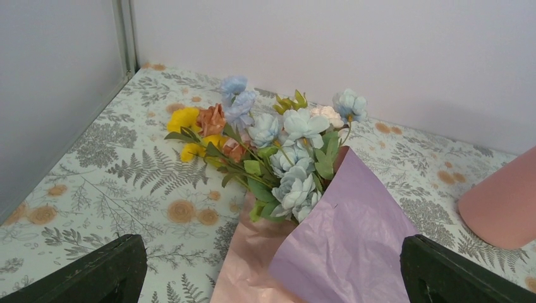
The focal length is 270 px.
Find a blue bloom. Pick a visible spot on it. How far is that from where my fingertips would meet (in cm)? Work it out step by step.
Where the fingertips would meet: pixel (274, 249), depth ≈ 9.5 cm
Blue bloom: pixel (349, 103), depth ≈ 44.5 cm
Ahead = object depth − fingertip depth = 44.5 − 9.5 = 35.0 cm
Right of the fingertips ≈ 12.9 cm
Down from the fingertips ≈ -11.1 cm
Straight-line distance = √(ahead² + right² + down²) = √(35.0² + 12.9² + (-11.1)²) = 38.9 cm
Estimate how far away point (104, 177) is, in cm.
41.4
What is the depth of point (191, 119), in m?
0.48
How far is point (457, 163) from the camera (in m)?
0.66
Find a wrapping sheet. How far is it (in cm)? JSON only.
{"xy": [335, 264], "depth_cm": 33.6}
